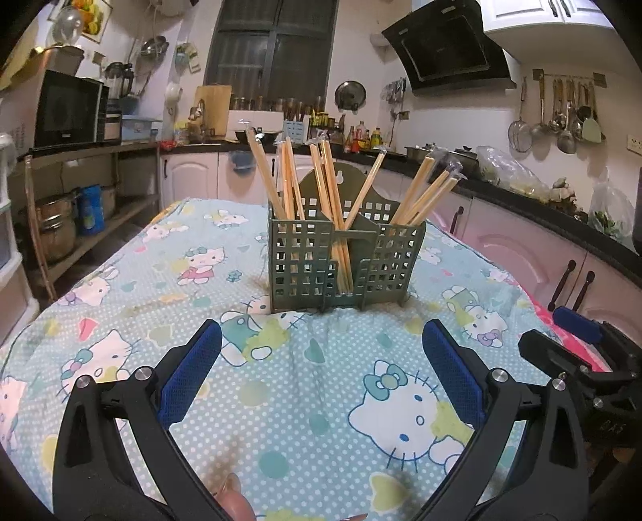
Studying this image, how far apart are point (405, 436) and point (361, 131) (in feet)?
6.692

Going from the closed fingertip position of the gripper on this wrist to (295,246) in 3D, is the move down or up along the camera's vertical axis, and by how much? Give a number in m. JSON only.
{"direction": "up", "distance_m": 0.044}

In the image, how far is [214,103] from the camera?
166.5cm

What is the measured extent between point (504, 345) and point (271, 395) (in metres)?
0.278

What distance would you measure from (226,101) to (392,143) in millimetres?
1466

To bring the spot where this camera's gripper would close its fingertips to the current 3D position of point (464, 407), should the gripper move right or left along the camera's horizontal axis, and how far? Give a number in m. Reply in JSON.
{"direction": "right", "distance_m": 0.050}

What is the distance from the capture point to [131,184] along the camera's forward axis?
129.9 centimetres

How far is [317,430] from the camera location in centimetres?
14.6

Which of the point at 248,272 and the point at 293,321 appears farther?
the point at 248,272

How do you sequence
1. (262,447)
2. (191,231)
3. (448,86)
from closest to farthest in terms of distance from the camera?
(262,447) < (191,231) < (448,86)

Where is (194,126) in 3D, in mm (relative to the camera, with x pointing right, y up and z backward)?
(-994, 1015, -1565)

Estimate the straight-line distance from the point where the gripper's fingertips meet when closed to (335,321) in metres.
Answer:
0.140

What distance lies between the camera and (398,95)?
1714mm

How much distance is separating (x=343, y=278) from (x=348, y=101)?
7.260ft

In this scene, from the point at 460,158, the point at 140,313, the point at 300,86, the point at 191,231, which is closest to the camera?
the point at 140,313

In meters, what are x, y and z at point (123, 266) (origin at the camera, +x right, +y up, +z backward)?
(-0.306, -0.017, -0.294)

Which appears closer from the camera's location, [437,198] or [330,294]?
[437,198]

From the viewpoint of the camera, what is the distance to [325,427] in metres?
0.149

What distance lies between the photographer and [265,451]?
0.124m

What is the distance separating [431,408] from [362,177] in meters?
0.272

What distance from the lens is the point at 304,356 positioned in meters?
0.211

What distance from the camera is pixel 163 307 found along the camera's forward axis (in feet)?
0.779

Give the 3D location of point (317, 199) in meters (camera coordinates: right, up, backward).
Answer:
(-0.004, 0.069, -0.302)

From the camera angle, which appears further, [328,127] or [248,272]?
[328,127]

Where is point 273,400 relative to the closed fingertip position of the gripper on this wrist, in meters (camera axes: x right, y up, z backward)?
(-0.037, -0.078, -0.035)

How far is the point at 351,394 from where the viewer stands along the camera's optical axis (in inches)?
7.03

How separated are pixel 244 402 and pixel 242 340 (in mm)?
71
